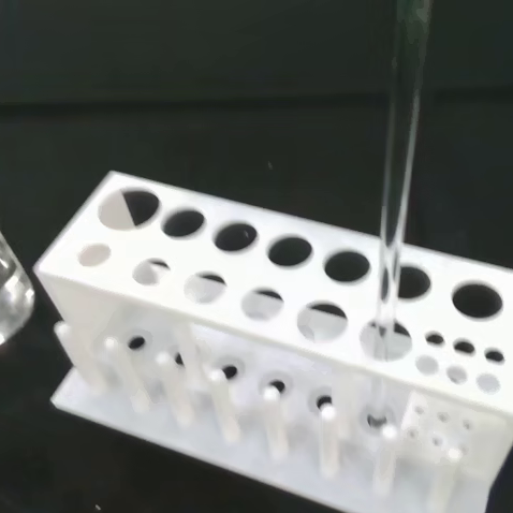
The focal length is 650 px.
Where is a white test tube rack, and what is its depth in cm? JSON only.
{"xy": [188, 367], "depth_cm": 33.3}
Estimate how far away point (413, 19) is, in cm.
18.0
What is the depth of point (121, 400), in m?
0.354
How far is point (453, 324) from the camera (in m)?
0.278
